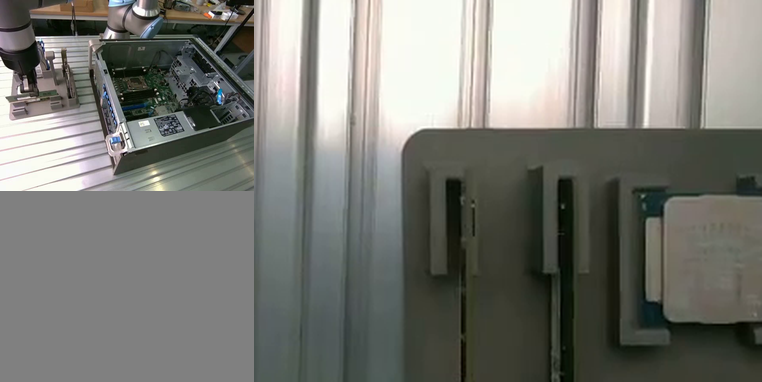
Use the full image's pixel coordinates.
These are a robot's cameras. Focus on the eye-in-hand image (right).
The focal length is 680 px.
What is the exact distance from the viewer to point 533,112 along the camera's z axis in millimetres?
249

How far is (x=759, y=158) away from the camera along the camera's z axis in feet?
0.82

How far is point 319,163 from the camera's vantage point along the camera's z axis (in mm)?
237

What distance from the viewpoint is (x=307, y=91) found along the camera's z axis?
9.44 inches

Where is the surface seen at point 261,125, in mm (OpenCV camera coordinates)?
(-88, -23, 235)

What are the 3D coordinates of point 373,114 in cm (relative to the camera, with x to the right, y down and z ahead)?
(-4.9, -2.7, 24.1)

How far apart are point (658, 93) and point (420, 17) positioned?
0.09m

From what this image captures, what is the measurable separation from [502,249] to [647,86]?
0.265 ft

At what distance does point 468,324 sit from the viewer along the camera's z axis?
0.743ft

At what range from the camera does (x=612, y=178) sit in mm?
239

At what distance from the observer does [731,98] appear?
259mm

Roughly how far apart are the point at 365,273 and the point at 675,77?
0.437ft

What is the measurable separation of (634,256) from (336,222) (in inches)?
4.09

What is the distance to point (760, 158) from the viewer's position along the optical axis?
0.821 ft
